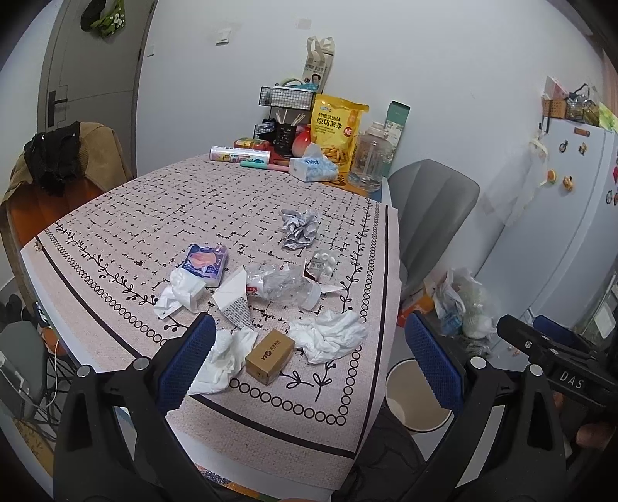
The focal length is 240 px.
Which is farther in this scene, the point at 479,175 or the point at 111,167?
the point at 479,175

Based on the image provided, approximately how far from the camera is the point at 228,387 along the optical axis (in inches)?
7.42

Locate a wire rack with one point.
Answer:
[286, 97]

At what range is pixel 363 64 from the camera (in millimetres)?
850

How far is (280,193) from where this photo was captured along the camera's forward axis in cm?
58.5

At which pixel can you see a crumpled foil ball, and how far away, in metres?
(299,228), 0.387 metres

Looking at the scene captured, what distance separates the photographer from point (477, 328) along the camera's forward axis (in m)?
0.81

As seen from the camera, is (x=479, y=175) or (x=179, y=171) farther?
(x=479, y=175)

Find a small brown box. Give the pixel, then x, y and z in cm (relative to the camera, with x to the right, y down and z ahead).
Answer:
(269, 361), at (-3.5, 10.1, 19.2)

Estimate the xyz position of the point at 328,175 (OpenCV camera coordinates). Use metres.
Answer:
(0.062, -0.226, 0.727)

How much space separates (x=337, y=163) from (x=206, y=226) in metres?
0.61

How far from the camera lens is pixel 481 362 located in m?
0.06

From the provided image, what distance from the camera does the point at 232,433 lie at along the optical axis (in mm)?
151

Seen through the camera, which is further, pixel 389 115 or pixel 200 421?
pixel 389 115

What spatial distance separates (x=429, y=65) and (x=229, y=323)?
1244 mm

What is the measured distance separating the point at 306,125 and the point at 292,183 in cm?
43.8

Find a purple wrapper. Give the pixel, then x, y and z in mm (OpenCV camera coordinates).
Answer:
(205, 263), at (-136, 21, 291)

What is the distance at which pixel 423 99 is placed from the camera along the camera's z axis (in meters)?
0.85

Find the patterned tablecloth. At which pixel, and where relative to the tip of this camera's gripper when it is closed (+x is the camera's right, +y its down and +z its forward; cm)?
(240,417), offset (-6.1, 11.8, 3.6)

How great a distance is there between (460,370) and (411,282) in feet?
2.86

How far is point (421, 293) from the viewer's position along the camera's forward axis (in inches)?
45.78

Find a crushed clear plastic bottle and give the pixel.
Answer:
(284, 286)

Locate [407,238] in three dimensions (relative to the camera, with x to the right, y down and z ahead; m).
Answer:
(0.450, -0.039, 1.017)
